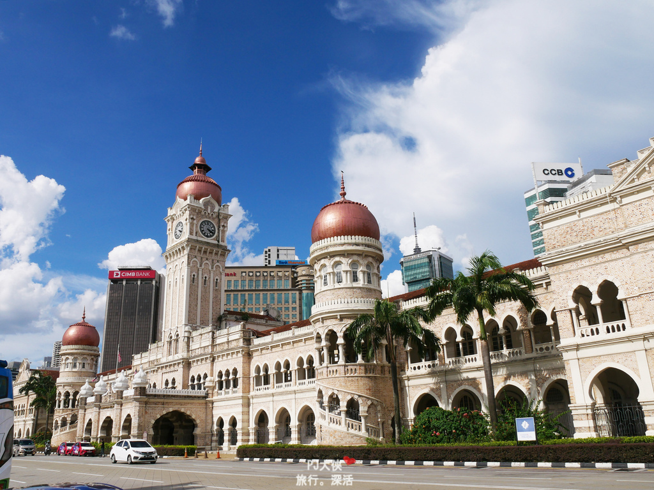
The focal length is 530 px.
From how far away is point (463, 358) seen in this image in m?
28.2

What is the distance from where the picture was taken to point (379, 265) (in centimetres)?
3356

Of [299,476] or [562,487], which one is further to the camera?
[299,476]

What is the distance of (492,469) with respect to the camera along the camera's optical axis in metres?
17.6

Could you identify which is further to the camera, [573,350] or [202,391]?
[202,391]

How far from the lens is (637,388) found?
79.6 feet

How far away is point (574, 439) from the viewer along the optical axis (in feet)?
63.7

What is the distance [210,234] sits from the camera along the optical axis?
5419 cm

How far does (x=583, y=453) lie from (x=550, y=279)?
339 inches

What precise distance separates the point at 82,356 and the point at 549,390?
57.8 metres

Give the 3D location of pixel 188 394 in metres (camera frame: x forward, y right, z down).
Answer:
(43.06, -11.26, 12.14)

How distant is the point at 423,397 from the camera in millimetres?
31203

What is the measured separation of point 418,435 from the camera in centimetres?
2531

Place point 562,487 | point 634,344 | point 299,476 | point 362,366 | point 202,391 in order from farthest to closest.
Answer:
1. point 202,391
2. point 362,366
3. point 634,344
4. point 299,476
5. point 562,487

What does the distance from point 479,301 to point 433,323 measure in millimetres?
7646

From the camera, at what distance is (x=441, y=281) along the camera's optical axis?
82.0 ft

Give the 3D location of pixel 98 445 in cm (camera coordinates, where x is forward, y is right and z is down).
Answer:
(4069, -1748, 1538)

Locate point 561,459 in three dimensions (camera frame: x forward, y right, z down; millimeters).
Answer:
(17797, 7840, 7198)

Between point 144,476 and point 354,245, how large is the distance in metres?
17.5

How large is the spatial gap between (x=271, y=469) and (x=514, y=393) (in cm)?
1449

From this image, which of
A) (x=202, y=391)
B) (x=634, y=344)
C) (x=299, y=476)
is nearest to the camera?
(x=299, y=476)

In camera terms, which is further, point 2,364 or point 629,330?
point 629,330

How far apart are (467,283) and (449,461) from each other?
24.5 ft
